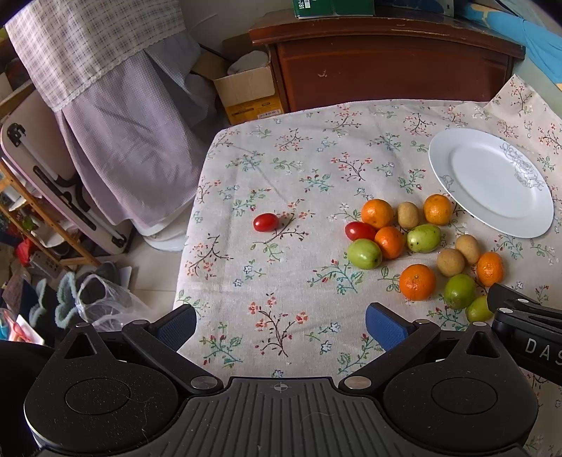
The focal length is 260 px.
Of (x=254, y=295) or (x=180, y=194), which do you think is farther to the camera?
(x=180, y=194)

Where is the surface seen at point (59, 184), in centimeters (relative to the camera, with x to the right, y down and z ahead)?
(-58.9, -15.4, 49.8)

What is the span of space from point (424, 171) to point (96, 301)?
0.647m

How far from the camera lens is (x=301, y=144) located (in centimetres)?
36.6

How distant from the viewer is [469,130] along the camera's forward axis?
0.304 m

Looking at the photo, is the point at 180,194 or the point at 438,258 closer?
the point at 438,258

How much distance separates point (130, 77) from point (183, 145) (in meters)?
0.193

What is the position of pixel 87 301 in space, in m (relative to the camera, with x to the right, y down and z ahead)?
(-0.448, 0.135, 0.474)

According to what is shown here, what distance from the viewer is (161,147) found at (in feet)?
1.635

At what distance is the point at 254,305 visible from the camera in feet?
0.782

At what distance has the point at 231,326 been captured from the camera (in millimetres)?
229

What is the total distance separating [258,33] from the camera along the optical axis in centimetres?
29.0

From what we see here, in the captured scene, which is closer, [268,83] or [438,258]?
[438,258]

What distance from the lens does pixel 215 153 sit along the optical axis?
38.9cm

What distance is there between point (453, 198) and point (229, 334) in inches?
10.75

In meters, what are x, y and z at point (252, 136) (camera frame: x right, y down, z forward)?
(-0.047, -0.171, 0.398)

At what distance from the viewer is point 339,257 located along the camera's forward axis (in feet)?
0.830

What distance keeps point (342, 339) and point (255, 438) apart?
0.178m

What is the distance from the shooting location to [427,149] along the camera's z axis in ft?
1.032

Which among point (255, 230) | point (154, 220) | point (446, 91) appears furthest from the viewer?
point (154, 220)

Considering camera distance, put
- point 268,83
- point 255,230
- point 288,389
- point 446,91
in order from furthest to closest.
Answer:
1. point 268,83
2. point 446,91
3. point 255,230
4. point 288,389

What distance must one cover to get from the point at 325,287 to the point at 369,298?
43 millimetres

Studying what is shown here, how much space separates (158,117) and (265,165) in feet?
0.931
